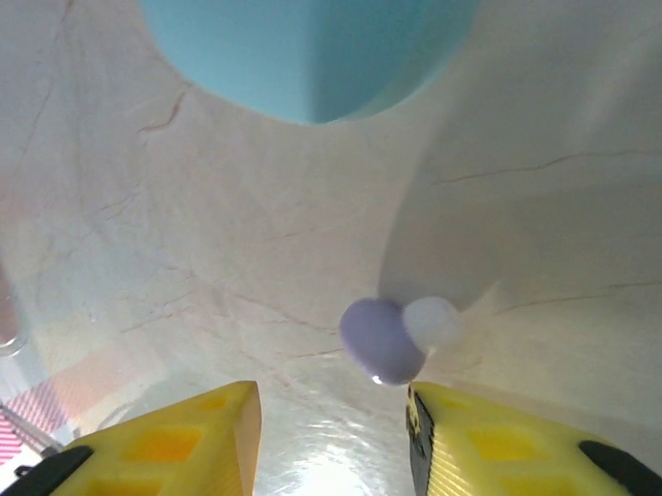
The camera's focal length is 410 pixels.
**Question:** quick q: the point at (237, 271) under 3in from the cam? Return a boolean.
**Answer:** false

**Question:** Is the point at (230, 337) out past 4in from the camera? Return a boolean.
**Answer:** true

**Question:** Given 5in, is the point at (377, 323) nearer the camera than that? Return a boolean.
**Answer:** true

